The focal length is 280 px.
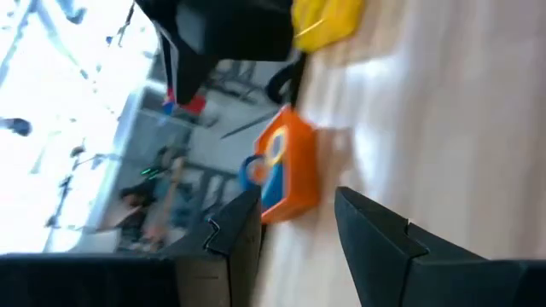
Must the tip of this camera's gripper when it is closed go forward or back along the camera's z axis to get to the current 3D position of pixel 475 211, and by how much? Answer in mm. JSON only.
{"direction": "forward", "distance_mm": 77}

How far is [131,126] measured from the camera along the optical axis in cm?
362.1

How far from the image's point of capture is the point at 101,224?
3.365 metres

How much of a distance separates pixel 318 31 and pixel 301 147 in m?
0.177

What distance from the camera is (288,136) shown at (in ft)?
1.229

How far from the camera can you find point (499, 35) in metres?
0.206

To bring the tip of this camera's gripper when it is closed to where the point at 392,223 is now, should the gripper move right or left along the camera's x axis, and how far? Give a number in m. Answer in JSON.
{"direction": "right", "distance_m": 0.021}

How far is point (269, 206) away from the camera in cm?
36.4

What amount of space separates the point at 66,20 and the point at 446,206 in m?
4.305

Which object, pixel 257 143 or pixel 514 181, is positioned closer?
pixel 514 181

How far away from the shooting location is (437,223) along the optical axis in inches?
8.21

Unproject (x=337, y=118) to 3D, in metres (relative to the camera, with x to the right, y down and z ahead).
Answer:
(0.086, -0.052, 0.379)

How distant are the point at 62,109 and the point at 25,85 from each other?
41.7cm

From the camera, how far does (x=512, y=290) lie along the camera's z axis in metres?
0.036

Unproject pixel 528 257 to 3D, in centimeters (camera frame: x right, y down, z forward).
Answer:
(14.4, 5.8, 15.5)

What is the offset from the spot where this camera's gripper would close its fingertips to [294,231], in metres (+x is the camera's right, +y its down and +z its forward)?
(0.018, 0.088, 0.282)

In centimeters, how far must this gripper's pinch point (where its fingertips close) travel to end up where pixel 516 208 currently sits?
15.0

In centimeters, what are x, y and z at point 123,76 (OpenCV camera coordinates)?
(-194.3, -102.0, 351.3)

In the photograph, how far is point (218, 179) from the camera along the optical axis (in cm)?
316.4

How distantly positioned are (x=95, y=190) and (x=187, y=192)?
1.297m

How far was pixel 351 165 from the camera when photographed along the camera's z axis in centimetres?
32.1

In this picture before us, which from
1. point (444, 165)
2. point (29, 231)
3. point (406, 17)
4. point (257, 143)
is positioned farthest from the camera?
point (29, 231)

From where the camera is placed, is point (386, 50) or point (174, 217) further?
point (174, 217)

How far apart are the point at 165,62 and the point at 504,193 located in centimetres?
26.8

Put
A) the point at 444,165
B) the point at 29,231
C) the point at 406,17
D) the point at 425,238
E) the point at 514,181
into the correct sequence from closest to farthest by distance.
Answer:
the point at 425,238
the point at 514,181
the point at 444,165
the point at 406,17
the point at 29,231

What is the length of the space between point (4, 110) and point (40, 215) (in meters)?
1.244

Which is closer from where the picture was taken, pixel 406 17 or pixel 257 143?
pixel 406 17
